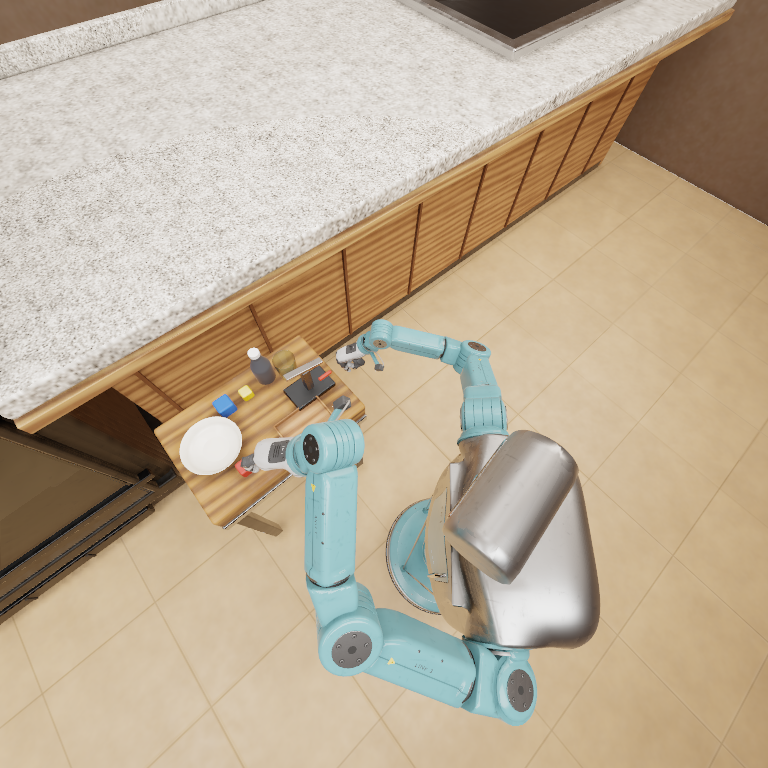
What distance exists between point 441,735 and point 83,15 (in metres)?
5.77

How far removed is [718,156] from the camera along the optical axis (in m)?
2.94

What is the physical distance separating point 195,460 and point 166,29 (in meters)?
2.07

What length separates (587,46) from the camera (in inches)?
72.05

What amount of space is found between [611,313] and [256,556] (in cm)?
263.6

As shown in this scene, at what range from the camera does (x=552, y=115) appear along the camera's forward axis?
1.69 metres

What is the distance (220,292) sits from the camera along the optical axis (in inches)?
44.52

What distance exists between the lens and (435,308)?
2.49 meters

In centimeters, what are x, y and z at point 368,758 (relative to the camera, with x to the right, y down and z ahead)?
(-6.2, 149.8, 148.1)

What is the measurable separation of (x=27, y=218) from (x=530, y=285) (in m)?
2.60

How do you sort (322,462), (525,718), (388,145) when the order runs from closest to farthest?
(322,462)
(525,718)
(388,145)

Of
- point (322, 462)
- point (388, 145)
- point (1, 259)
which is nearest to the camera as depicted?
point (322, 462)

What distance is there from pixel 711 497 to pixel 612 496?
1.770 feet

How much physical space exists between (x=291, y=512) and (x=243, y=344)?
875 mm

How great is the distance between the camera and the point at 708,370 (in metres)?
2.34

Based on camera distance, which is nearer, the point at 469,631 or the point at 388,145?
the point at 469,631

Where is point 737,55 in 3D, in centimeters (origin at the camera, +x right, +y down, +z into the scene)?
(244.9, -227.5, 256.4)

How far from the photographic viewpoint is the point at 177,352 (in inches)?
57.14

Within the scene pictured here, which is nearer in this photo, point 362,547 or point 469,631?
point 469,631

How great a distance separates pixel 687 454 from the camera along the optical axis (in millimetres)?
2089

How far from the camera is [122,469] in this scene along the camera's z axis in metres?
1.48

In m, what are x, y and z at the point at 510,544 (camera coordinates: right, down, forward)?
(0.163, 0.207, 0.478)

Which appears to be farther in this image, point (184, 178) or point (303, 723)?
point (303, 723)
